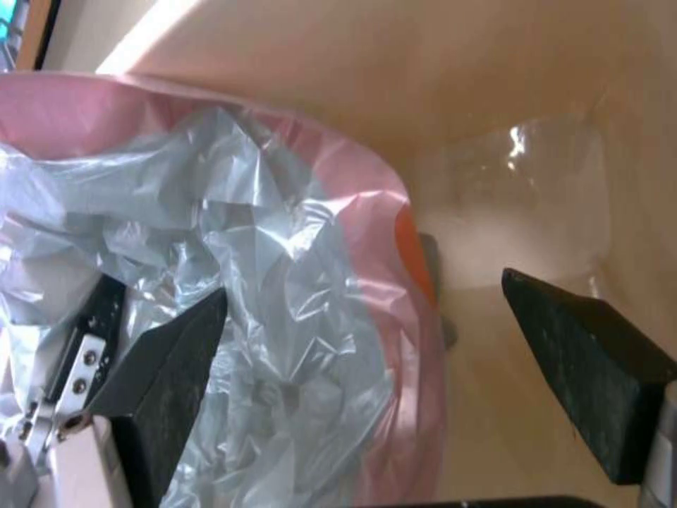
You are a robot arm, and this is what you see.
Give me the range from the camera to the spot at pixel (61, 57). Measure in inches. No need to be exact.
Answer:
Somewhere near 14 in.
